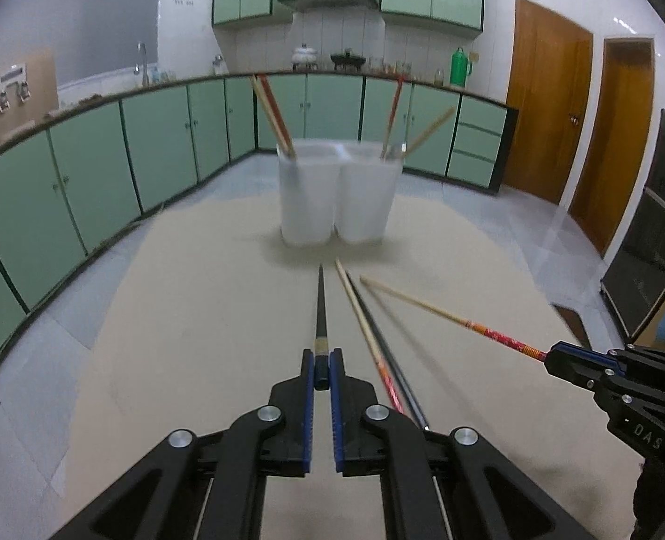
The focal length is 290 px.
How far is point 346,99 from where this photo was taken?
1971mm

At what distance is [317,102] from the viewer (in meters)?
2.046

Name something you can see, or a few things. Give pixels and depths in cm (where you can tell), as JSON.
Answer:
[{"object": "counter", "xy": [190, 339], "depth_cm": 24.6}, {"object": "black chopstick", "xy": [321, 307]}, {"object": "white holders", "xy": [337, 194], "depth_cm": 34.6}]

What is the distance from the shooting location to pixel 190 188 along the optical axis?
69.94 inches

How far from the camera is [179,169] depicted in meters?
1.554

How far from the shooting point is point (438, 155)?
2027mm

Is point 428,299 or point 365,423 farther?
point 428,299

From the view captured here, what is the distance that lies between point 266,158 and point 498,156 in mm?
1926

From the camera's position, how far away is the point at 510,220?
69.30 inches

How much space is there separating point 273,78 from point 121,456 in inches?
101.28

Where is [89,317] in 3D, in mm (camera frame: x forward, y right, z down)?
(842, -982, 182)

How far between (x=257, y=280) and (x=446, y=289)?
22.5 centimetres

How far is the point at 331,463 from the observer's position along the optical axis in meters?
0.171

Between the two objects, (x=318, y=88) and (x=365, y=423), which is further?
(x=318, y=88)

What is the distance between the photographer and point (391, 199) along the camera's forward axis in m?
0.366

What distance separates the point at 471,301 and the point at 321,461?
249 millimetres

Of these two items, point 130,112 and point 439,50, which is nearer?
point 130,112

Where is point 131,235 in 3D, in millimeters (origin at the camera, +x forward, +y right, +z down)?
(1309, -1117, -209)
